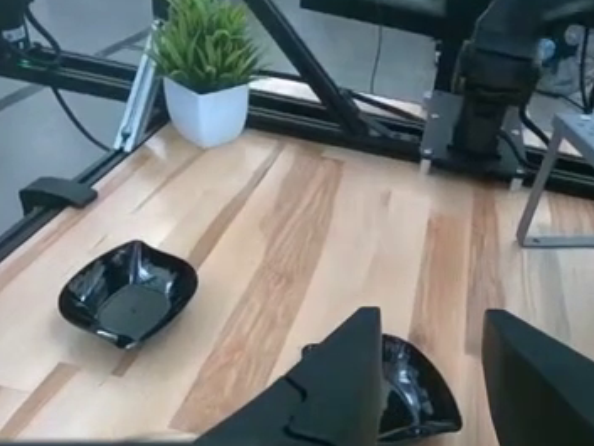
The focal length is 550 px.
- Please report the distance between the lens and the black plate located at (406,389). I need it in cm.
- approx. 33.7 cm
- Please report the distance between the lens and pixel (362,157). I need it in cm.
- approx. 63.5 cm
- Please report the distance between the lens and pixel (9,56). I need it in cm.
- approx. 73.1 cm
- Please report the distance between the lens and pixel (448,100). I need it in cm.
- approx. 69.2 cm
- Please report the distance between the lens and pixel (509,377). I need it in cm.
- approx. 8.2 cm
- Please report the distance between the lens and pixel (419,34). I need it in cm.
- approx. 105.5 cm
